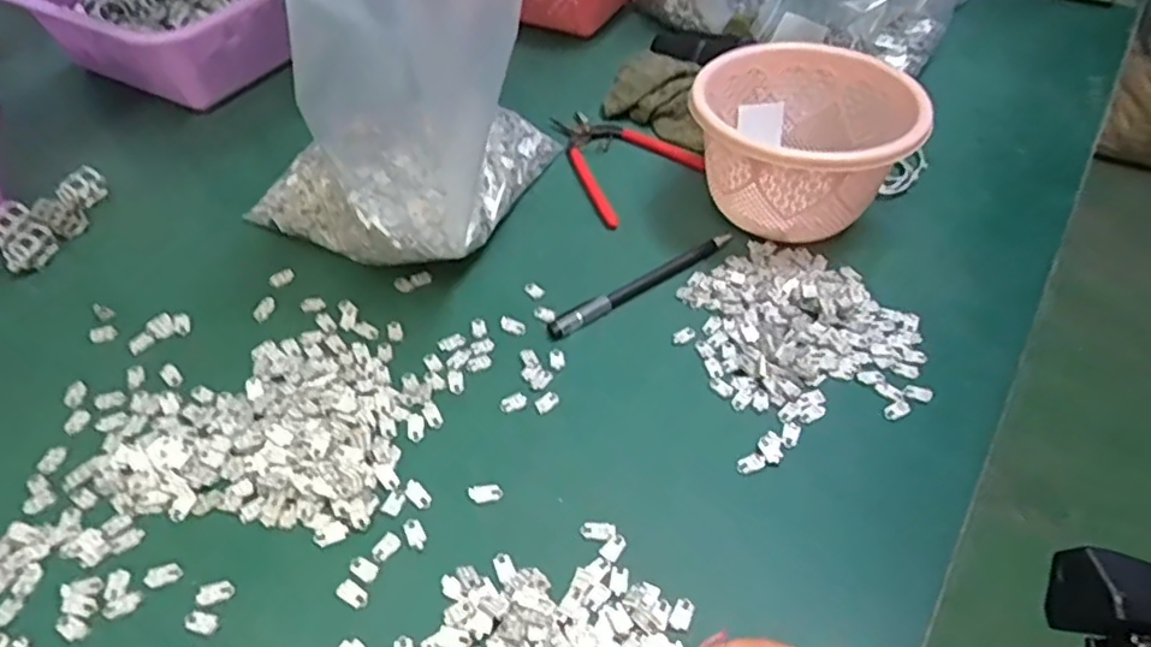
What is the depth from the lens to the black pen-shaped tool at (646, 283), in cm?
46.1
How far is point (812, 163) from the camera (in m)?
0.442
